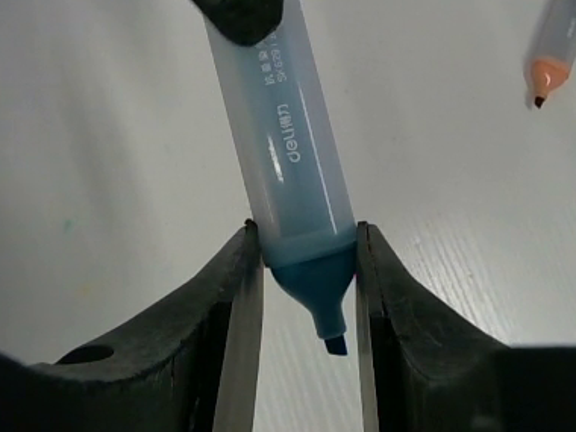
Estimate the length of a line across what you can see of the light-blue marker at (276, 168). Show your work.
Real span ≈ 2.2 cm
Endpoints: (244, 177), (336, 154)
Span in pixels = sqrt((336 - 244)^2 + (177 - 154)^2) = 95 px
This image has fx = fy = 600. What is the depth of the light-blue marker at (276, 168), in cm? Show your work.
Depth = focal length * real span / span in pixels = 600 * 2.2 / 95 = 13.9 cm
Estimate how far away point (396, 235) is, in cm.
33.5
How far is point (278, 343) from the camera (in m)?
0.31
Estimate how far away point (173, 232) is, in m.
0.32
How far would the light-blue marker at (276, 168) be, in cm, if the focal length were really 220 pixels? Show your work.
Depth = focal length * real span / span in pixels = 220 * 2.2 / 95 = 5.1 cm
